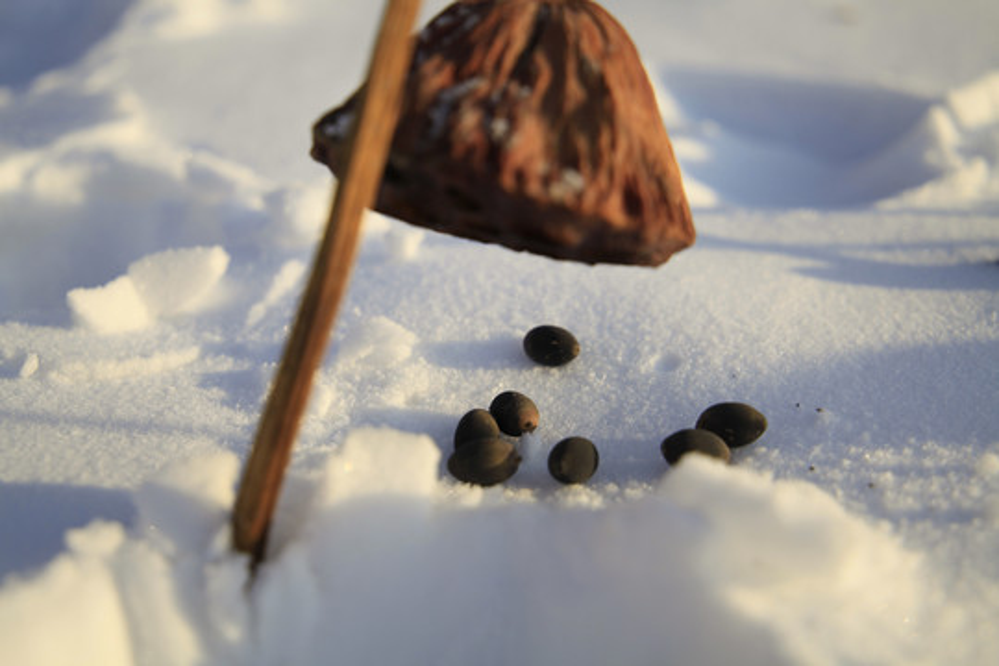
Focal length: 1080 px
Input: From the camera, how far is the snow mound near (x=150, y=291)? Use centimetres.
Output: 29.2 cm
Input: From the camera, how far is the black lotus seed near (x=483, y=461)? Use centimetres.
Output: 23.0 cm
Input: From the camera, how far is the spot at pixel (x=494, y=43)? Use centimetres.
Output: 19.5 cm
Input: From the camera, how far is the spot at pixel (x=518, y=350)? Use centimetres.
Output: 27.5 cm
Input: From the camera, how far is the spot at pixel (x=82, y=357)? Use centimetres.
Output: 27.1 cm
